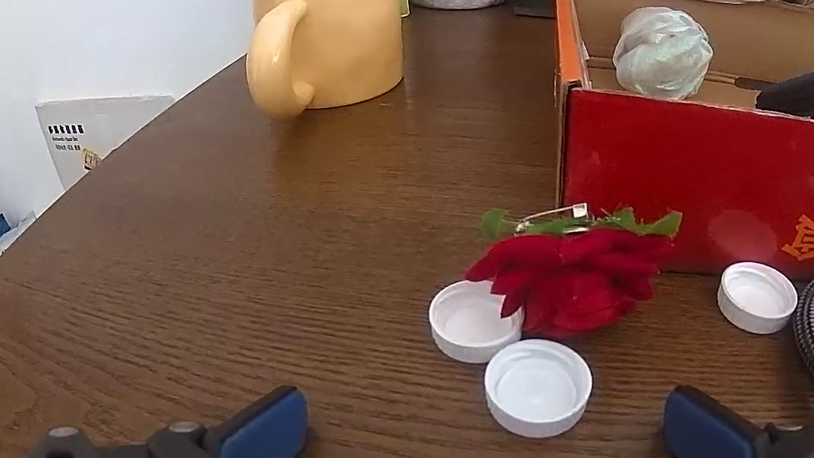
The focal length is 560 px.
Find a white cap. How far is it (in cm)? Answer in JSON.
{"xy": [539, 387], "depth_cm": 15.3}
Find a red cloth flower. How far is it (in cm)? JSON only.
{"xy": [571, 278], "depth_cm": 15.3}
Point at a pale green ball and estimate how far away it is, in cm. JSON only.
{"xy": [662, 51], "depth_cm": 31.1}
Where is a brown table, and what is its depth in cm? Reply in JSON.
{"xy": [192, 297], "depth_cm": 19.4}
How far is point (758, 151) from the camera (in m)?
0.165
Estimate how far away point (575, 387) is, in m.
0.153
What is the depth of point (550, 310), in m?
0.159
